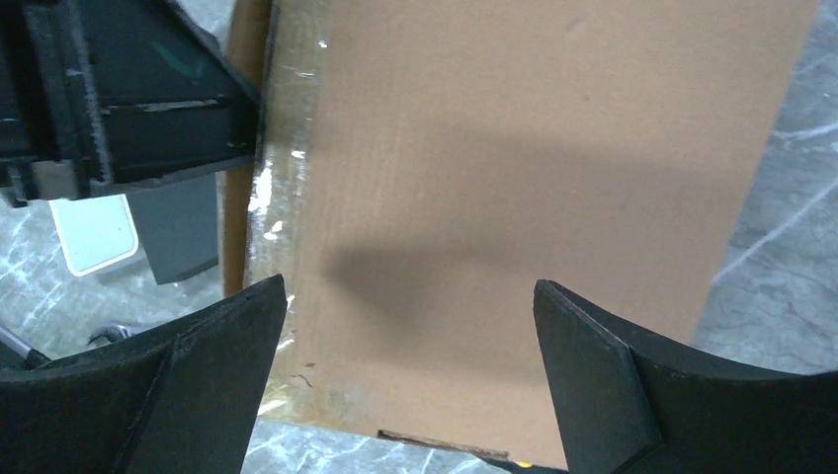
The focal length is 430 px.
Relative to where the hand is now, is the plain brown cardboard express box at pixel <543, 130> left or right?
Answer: Right.
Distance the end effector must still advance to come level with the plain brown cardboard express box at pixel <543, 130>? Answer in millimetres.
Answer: 53 millimetres.
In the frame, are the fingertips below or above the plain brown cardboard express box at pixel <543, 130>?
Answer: Below.
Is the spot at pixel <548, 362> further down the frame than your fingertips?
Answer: Yes.
